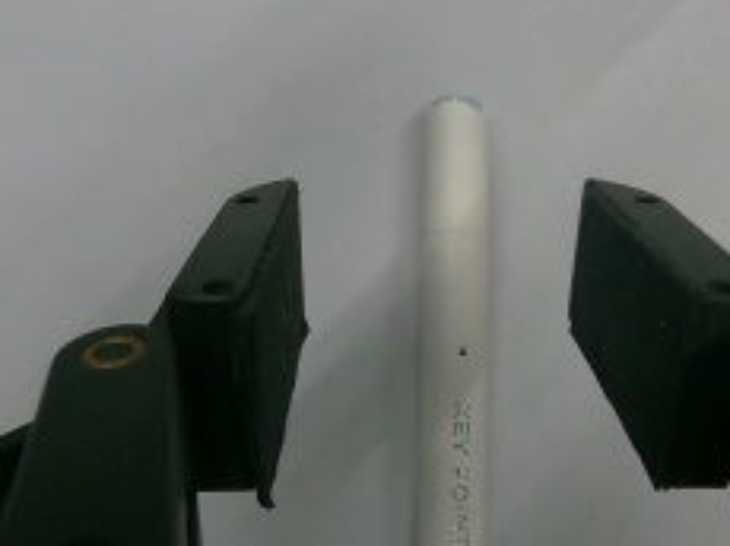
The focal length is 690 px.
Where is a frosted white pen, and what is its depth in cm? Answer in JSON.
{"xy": [455, 271], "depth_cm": 13.7}
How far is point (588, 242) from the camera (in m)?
0.104
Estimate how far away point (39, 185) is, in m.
0.147
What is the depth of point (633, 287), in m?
0.089
